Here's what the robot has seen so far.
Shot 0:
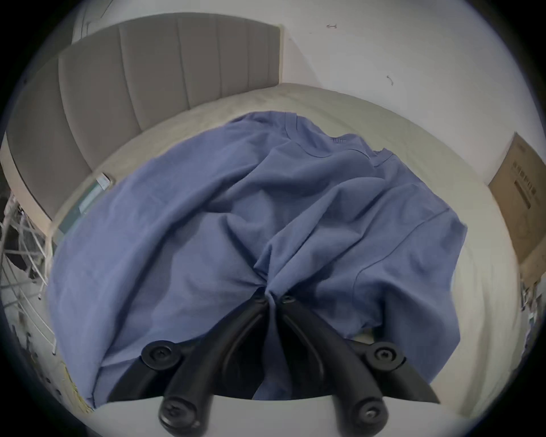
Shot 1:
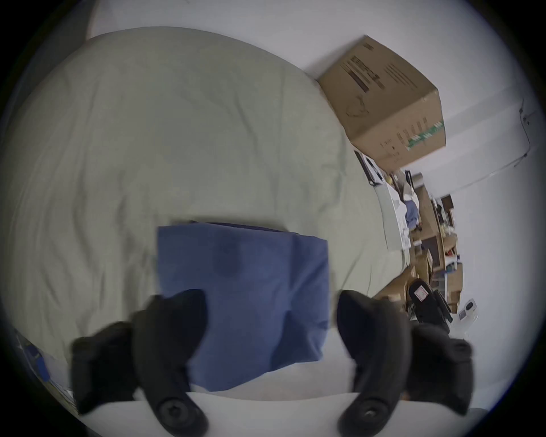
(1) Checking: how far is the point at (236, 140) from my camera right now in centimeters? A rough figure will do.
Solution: ~27 cm
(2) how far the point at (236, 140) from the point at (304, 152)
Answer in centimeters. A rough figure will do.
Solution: ~18 cm
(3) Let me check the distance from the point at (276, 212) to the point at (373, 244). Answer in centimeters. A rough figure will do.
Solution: ~38 cm
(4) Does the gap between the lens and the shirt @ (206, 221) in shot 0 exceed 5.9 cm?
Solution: Yes
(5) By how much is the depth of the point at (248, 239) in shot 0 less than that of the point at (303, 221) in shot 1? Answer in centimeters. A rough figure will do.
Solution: 19 cm
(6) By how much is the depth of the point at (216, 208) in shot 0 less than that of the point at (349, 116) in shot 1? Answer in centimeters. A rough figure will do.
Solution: 50 cm
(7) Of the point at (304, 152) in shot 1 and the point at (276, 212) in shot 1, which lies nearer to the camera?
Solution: The point at (276, 212) in shot 1
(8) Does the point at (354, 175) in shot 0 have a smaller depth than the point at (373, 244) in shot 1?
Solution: Yes
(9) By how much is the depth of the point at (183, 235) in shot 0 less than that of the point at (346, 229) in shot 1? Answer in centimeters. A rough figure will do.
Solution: 27 cm
